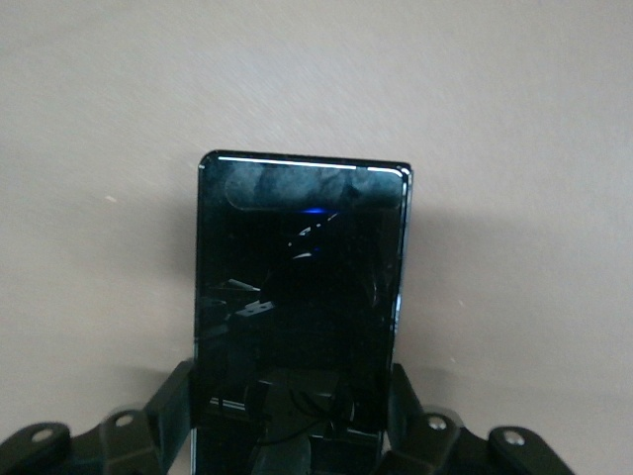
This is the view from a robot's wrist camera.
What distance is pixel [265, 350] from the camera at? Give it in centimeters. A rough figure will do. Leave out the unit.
13

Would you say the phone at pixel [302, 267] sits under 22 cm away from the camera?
Yes.

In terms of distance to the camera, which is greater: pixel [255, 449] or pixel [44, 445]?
pixel [255, 449]

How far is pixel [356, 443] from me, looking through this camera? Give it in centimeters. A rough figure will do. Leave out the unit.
13

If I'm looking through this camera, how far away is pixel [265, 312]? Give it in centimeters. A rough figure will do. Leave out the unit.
13

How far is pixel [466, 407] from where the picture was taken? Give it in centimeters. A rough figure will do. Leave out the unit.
15

